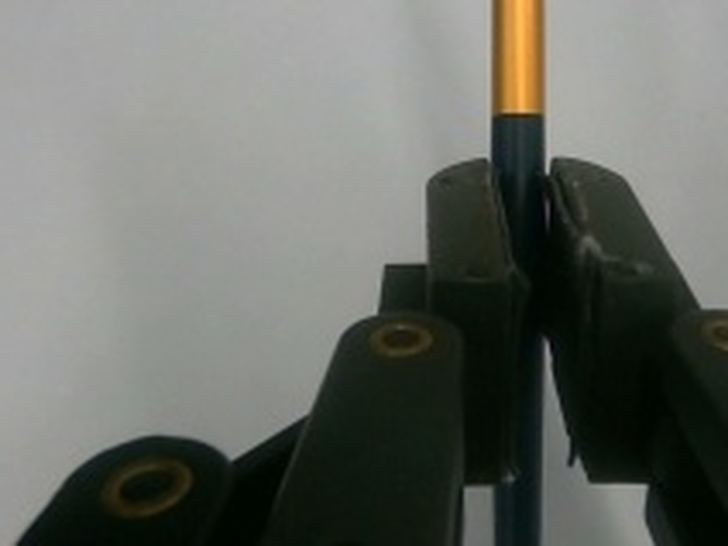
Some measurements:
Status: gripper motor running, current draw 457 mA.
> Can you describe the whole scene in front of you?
My dark gripper fingers are closed around a slim upright rod that is golden orange at the top and dark blue below. Brass-coloured rings are visible on the gripper's linkages. Behind everything is a plain, pale grey background.
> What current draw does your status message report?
457 mA
> distance from camera to the spot at (468,25), in cm? A rough figure will do.
17 centimeters.
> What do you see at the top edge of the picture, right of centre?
The golden-orange part of a slim rod
> Of the spot at (468,5) and the point at (520,8), which has the smaller depth?
The point at (520,8).
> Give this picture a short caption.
Gripper holding a two-tone rod
